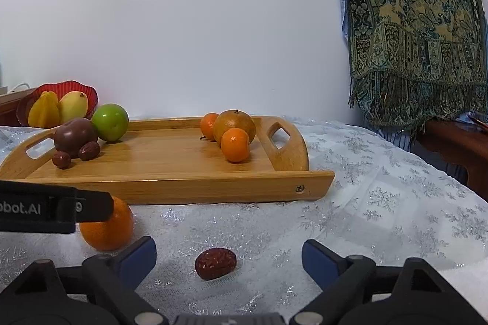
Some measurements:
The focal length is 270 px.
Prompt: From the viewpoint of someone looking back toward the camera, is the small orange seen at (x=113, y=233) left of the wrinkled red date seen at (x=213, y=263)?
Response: no

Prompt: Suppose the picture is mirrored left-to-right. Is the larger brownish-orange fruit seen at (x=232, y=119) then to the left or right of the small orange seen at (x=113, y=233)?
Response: left

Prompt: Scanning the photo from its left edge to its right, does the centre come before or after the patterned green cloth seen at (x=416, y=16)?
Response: before

